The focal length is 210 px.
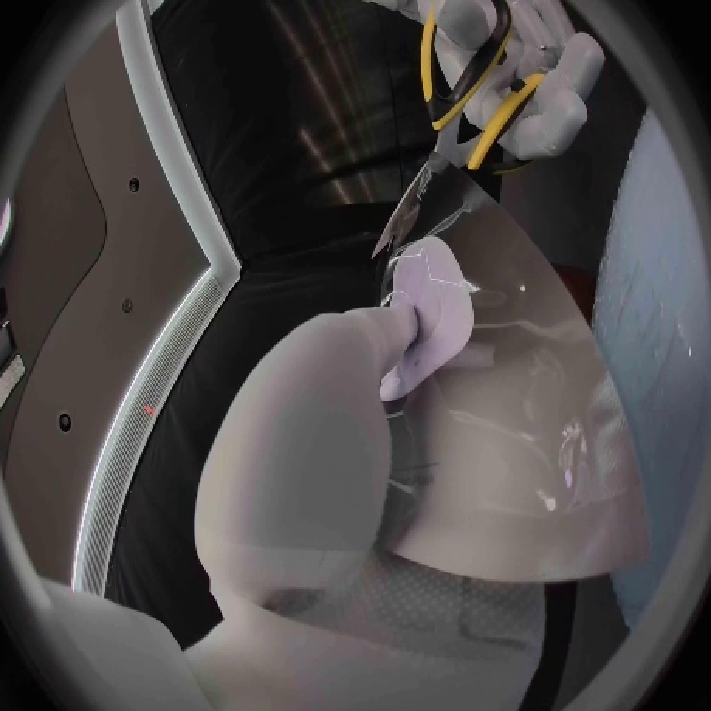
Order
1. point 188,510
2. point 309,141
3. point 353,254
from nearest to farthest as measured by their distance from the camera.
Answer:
point 188,510 → point 309,141 → point 353,254

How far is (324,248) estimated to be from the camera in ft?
3.902

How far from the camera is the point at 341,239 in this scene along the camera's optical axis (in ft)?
3.791

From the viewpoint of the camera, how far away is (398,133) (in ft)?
2.364

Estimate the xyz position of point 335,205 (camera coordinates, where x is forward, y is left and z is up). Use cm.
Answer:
(102.9, 10.8, 65.5)

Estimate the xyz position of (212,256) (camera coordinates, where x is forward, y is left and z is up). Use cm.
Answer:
(120.4, 99.2, 55.7)

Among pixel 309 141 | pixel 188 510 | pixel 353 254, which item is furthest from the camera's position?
pixel 353 254

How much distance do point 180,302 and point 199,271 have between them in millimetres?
217

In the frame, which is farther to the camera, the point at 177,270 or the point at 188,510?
the point at 177,270

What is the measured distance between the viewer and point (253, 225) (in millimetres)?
1201

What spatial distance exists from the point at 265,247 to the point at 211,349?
661 millimetres

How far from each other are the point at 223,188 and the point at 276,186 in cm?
40.7

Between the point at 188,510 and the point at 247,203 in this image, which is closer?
the point at 188,510

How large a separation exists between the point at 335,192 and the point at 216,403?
1.039 metres

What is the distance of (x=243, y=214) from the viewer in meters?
1.151

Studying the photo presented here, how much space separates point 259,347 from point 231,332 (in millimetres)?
309

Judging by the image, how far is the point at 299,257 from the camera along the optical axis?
1.250 meters

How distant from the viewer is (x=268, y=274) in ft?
4.374

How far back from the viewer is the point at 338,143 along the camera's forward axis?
801 mm

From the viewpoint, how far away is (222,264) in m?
1.289

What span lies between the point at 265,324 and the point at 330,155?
76.9cm

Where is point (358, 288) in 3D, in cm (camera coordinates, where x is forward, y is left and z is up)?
(100.0, -1.5, 26.1)

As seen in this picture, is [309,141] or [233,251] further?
[233,251]
